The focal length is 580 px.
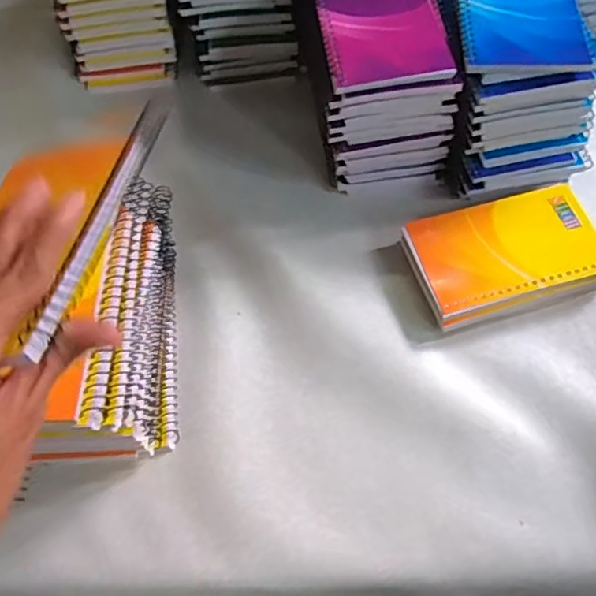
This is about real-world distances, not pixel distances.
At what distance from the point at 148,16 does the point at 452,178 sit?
29.8 centimetres

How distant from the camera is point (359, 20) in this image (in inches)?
16.51

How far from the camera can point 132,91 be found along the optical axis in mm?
547

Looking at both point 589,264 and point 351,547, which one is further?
point 589,264

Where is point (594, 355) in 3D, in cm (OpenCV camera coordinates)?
(20.4, 4.0, 40.4)

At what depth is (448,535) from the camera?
0.352m

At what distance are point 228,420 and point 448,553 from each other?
159mm

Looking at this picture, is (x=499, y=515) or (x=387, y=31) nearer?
(x=499, y=515)

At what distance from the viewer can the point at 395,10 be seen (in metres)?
0.424

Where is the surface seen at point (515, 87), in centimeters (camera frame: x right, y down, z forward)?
(14.8, -14.3, 39.7)

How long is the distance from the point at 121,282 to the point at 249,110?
0.271 m

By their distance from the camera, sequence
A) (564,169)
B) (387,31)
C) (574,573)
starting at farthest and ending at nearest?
(564,169) → (387,31) → (574,573)

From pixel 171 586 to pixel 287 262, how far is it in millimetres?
232

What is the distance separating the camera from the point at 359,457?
377 millimetres

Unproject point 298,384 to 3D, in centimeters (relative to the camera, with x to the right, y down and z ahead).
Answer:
(0.0, 6.0, 40.4)

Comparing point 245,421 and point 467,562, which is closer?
point 467,562

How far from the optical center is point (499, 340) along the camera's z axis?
1.349ft

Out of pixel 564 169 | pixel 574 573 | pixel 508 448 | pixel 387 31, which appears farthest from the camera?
pixel 564 169

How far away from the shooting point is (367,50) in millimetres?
403

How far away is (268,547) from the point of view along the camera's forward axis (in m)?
0.354

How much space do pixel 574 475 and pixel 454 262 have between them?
0.516ft

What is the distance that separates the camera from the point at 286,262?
446 mm

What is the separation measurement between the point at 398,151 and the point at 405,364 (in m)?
0.168
